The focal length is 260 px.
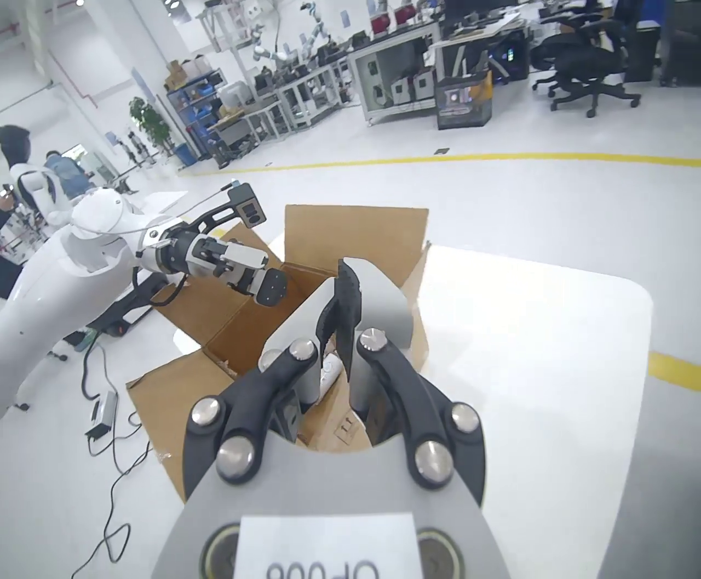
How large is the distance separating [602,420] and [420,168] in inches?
89.14

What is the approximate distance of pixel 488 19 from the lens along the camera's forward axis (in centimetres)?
233.7

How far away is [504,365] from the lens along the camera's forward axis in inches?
16.12

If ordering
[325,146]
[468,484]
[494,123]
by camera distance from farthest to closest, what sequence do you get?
[325,146] → [494,123] → [468,484]

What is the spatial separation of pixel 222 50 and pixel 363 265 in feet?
20.834

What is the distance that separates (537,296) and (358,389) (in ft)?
1.708

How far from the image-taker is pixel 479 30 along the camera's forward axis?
7.289ft

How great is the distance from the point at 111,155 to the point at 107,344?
4.991 meters

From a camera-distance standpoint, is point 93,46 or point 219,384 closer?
point 219,384

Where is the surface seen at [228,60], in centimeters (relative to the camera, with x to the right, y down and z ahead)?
(-204.0, -400.3, 460.1)

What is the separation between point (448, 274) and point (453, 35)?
3047mm

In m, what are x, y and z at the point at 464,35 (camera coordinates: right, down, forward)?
(1.152, -2.241, 2.240)

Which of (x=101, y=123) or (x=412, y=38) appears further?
(x=101, y=123)

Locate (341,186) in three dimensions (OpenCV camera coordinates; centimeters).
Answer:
(0.9, -90.0, 254.0)

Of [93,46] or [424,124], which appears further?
[93,46]

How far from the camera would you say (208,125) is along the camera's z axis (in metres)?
4.940

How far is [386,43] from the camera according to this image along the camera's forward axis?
2802 mm

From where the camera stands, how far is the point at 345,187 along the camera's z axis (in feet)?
8.114

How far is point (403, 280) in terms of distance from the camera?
372 millimetres

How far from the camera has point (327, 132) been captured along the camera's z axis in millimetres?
3983

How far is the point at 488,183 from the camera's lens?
5.796ft

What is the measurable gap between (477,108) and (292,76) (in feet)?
11.505

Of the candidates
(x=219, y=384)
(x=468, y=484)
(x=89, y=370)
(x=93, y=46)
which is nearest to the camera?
(x=468, y=484)
